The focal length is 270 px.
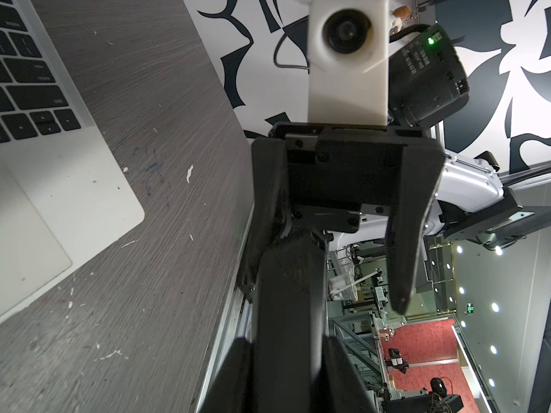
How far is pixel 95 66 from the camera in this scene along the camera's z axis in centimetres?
28.1

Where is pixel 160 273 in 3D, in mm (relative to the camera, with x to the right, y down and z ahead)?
(-126, 69, 297)

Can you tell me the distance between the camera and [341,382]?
73 millimetres

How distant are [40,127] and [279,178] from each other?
0.20 meters

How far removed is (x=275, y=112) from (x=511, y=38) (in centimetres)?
53.1

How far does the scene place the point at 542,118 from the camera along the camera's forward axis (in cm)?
61.7

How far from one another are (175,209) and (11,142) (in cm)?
17.3

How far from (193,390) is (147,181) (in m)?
0.23

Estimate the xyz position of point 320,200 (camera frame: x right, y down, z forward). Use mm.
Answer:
(31, -4, 180)

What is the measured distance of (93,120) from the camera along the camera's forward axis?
10.42 inches

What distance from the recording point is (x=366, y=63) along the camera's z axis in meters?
0.12

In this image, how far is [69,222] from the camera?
21.4cm

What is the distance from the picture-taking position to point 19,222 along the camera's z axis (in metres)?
0.18

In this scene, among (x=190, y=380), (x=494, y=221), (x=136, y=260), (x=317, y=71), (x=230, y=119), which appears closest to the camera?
(x=317, y=71)

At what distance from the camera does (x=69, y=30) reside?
263mm

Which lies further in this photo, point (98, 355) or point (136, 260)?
point (136, 260)

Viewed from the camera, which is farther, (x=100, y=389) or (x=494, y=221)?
(x=494, y=221)
